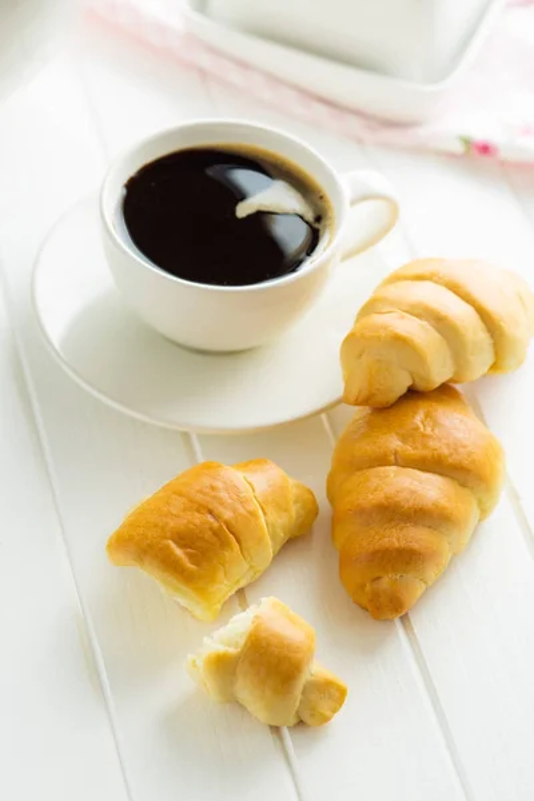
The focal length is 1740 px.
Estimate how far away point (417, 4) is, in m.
0.856
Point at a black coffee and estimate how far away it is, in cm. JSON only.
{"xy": [210, 219], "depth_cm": 72.6}
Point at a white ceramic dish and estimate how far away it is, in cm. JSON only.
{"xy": [174, 367], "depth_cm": 73.7}
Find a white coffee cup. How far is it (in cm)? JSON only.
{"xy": [242, 302], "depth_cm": 70.5}
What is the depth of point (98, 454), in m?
0.721
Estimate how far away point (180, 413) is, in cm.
71.3
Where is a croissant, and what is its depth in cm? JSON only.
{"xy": [410, 495], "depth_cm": 66.9}
